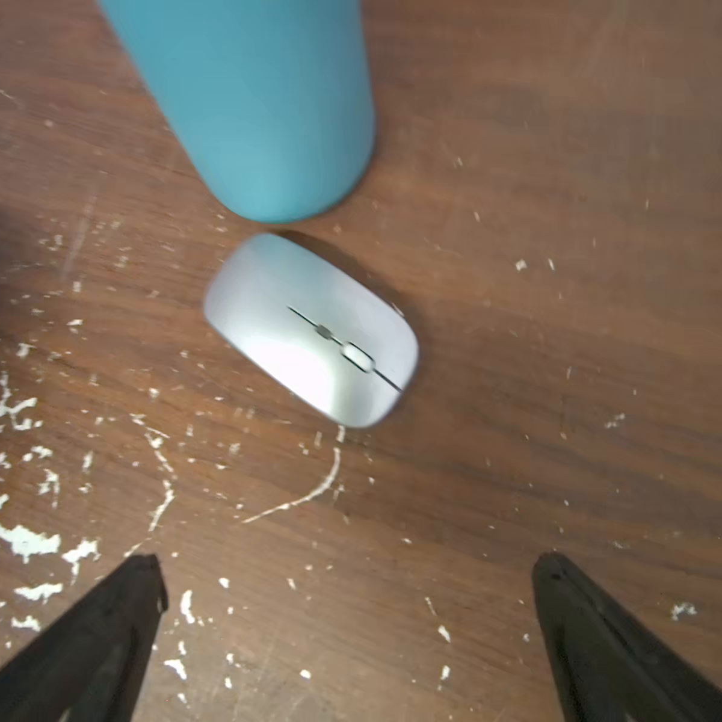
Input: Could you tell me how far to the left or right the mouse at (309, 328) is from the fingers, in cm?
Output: left: 1.5
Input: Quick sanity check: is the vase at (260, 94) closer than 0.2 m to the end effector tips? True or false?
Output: True
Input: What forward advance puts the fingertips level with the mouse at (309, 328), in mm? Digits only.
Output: 108
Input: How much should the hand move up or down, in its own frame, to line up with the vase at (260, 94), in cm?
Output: up: 10.1
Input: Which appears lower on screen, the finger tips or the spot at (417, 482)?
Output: The finger tips
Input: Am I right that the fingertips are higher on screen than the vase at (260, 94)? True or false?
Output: False
